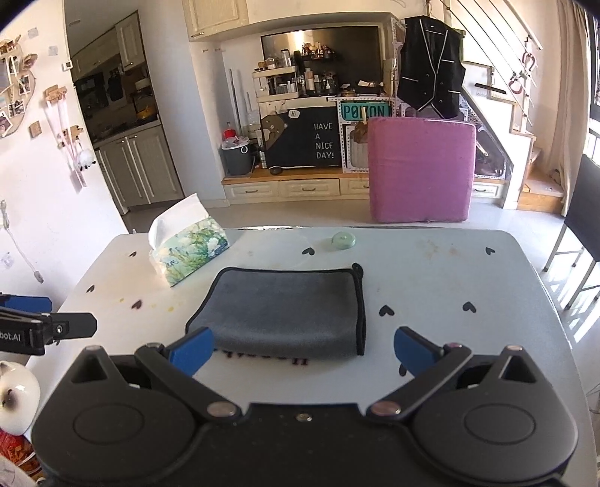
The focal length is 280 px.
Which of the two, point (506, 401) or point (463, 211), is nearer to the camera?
point (506, 401)

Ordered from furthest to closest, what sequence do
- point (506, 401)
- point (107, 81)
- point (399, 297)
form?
point (107, 81)
point (399, 297)
point (506, 401)

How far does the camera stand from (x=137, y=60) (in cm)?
153.2

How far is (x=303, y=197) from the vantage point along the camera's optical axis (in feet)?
7.273

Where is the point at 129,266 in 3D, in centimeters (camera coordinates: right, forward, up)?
(-47.7, 64.7, -1.9)

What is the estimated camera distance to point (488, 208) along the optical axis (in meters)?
1.945

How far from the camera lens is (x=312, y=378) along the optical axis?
385 millimetres

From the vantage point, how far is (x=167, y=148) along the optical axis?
81.94 inches

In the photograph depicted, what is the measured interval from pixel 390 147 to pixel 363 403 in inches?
63.95

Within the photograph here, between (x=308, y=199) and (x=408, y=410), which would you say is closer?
(x=408, y=410)

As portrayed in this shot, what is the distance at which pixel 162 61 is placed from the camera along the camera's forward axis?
5.027 feet

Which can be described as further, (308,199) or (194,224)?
(308,199)

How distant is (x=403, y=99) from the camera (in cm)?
157.0

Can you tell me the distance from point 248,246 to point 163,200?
2.288 metres

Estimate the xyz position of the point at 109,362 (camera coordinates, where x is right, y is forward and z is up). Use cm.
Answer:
(-5.9, 6.5, -3.1)

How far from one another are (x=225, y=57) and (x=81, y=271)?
82.00 inches

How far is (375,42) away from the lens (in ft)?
5.511

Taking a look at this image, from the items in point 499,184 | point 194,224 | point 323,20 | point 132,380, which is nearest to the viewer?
point 132,380

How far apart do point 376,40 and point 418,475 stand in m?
2.482

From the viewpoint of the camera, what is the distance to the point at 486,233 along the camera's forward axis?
585mm

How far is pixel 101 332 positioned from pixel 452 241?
32.18 inches

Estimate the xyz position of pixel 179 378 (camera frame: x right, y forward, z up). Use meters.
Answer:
(-0.034, 0.065, -0.032)

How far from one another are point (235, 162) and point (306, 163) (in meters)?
0.599
